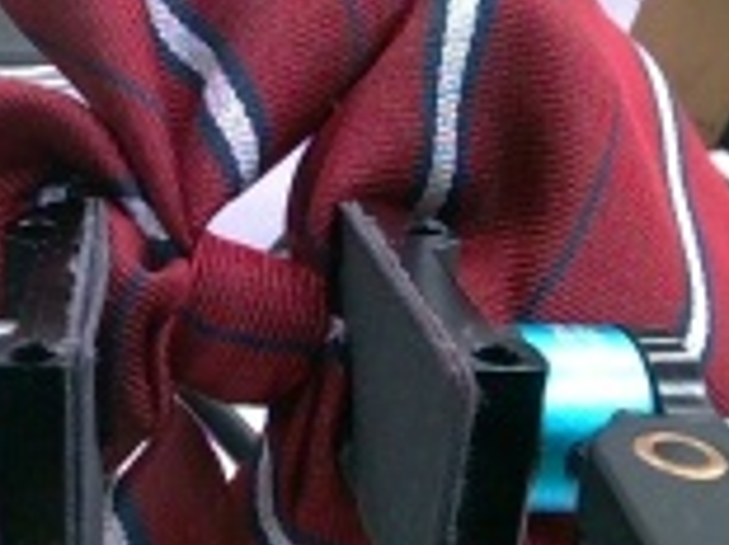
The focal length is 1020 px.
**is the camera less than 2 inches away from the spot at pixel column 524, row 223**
no

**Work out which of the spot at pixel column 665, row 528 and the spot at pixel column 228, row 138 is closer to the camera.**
spot at pixel column 665, row 528

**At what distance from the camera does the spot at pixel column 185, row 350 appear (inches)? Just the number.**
4.4

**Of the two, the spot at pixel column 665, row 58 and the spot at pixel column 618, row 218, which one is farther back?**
spot at pixel column 665, row 58

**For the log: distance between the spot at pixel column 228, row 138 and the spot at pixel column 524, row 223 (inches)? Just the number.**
1.3

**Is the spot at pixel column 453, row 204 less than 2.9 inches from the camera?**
no

